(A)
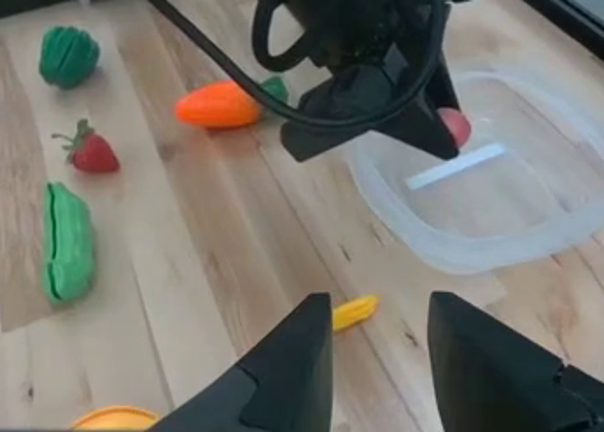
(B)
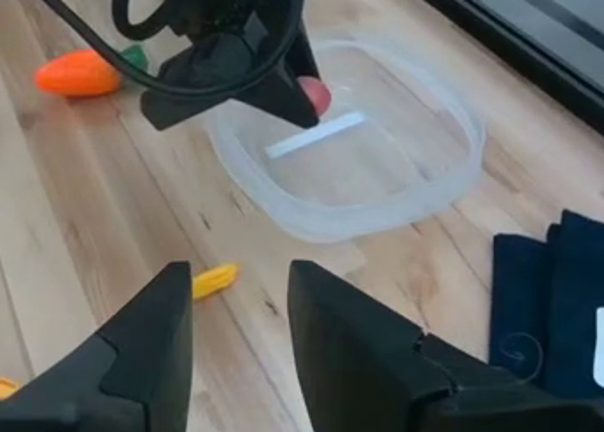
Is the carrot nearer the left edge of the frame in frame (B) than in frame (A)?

Yes.

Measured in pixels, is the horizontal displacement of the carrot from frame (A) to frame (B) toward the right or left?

Left.

